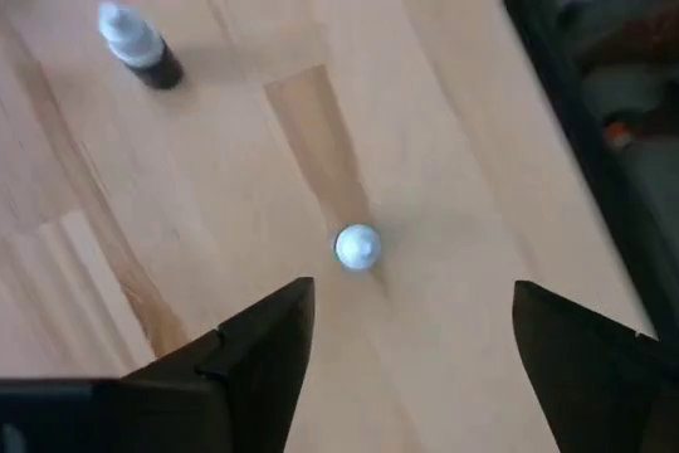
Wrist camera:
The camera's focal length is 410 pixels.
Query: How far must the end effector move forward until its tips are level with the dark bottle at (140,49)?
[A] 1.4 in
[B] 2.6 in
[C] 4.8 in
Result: B
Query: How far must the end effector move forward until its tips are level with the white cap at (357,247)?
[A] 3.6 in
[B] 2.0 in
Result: B
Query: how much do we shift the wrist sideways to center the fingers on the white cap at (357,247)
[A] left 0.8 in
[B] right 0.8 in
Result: A
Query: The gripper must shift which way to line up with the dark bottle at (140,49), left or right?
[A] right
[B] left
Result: B
